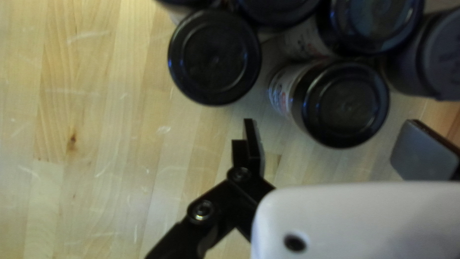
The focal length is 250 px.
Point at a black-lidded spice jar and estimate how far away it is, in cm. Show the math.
Location: (214, 56)
Opposite edges: (168, 50), (260, 64)
Size in the image = sqrt((260 - 168)^2 + (64 - 50)^2) = 93 px
True size: about 4.3 cm
Distance = focal length * true size / size in the image = 250 * 4.3 / 93 = 11.6 cm
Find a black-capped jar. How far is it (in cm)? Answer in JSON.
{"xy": [420, 70], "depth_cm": 11.9}
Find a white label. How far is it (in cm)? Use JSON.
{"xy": [301, 42], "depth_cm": 15.6}
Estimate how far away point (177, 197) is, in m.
0.249
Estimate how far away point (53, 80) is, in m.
0.220
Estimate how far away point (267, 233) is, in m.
0.077
